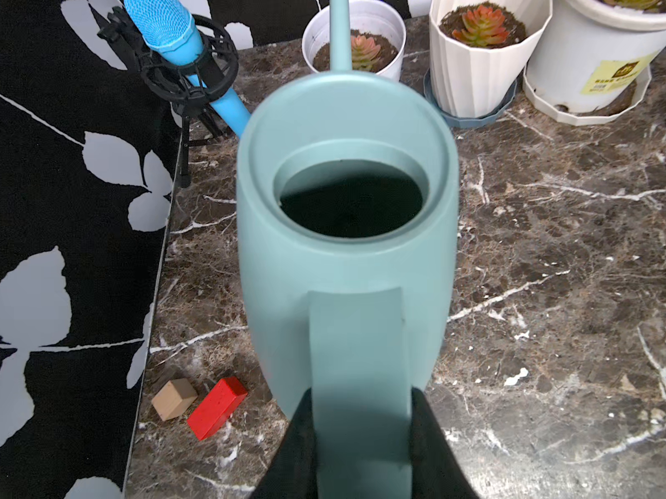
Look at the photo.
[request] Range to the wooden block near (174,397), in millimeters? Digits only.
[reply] 324
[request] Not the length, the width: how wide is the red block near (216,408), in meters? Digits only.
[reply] 0.035
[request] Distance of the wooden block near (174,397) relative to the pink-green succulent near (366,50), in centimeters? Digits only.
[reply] 45.8
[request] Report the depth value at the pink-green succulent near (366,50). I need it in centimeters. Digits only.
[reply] 35.9
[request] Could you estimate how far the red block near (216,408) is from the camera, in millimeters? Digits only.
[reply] 317
